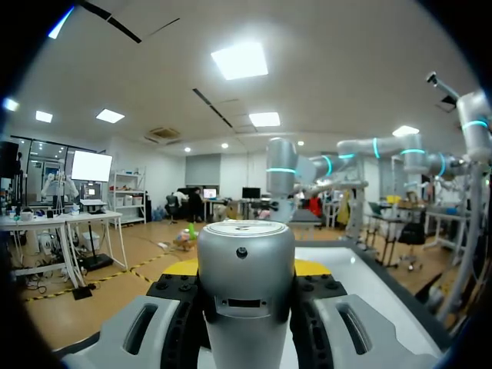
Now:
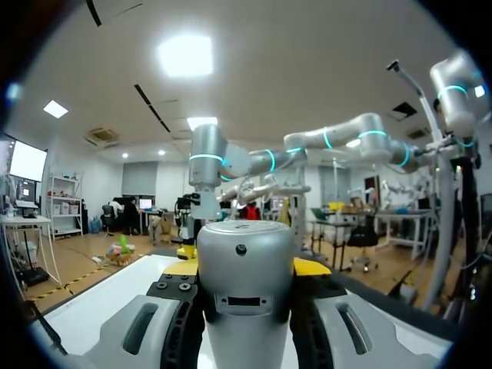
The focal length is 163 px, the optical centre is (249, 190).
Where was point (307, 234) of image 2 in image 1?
[364, 227]
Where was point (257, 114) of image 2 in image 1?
[315, 108]
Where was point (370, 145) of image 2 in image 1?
[410, 162]
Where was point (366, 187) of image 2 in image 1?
[422, 181]
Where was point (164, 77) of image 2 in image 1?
[221, 81]
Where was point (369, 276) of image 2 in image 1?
[412, 275]
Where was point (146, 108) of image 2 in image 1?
[207, 108]
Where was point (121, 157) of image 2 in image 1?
[183, 152]
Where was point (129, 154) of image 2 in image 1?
[191, 148]
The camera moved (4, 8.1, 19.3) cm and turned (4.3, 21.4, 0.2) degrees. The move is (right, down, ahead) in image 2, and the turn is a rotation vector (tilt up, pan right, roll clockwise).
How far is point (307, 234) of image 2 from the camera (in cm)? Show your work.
Same point in image 1: (364, 227)
Lens distortion: too large to triangulate
Depth ≈ 405.9 cm
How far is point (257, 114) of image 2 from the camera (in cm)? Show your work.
Same point in image 1: (315, 108)
Lens distortion: too large to triangulate
Depth ≈ 281.2 cm
